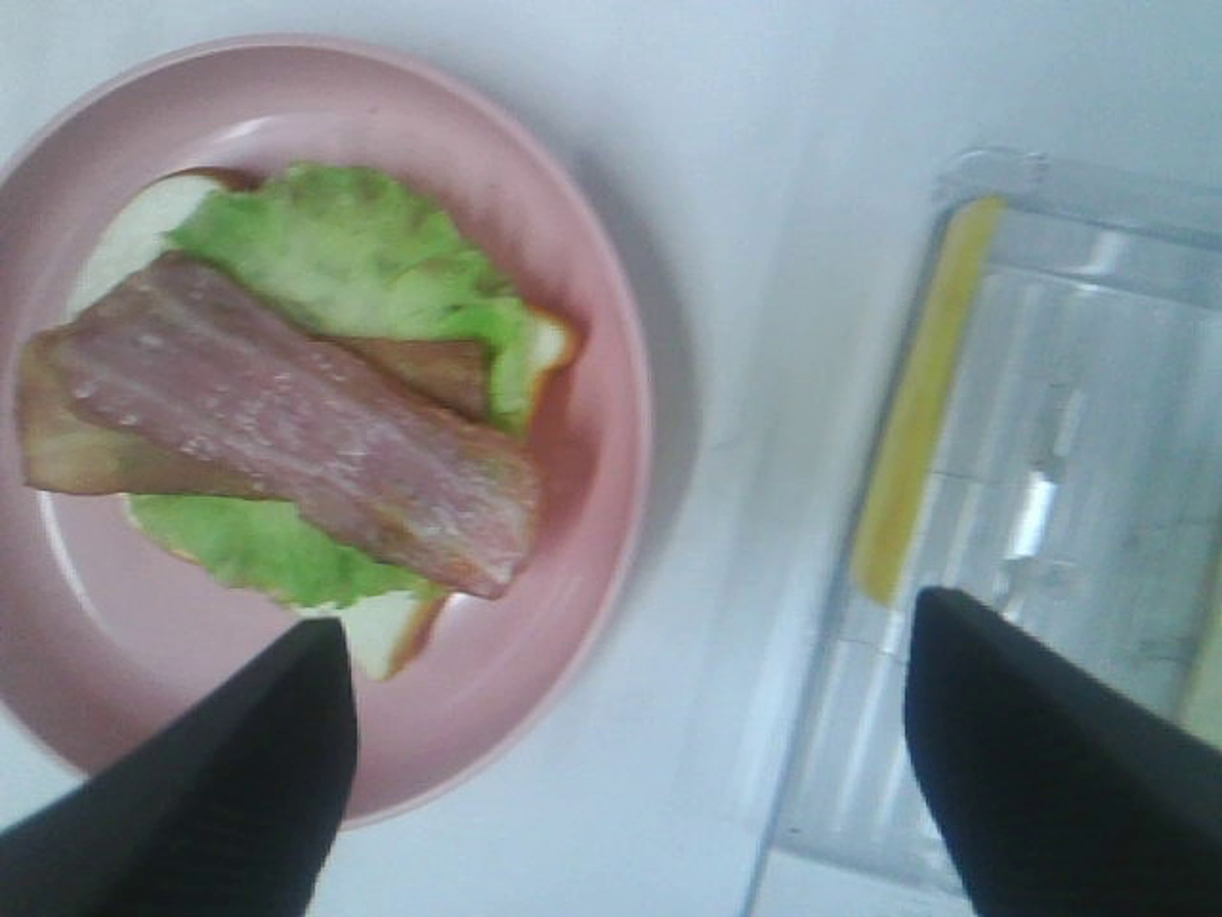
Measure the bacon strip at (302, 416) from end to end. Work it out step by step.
Real size ≈ 13.1 cm
Opposite edges: (84, 313), (533, 526)
Size in the image = √((533 - 84)² + (526 - 313)²) = 497 px
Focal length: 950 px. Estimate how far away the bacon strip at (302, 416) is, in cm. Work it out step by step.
Distance = focal length × real size / size in the image = 950 × 13.1 / 497 = 25.0 cm
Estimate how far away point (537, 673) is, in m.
0.25
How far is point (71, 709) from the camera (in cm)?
27.2
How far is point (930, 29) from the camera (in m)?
0.26
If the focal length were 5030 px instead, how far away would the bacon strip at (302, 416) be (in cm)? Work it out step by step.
Distance = focal length × real size / size in the image = 5030 × 13.1 / 497 = 132.6 cm
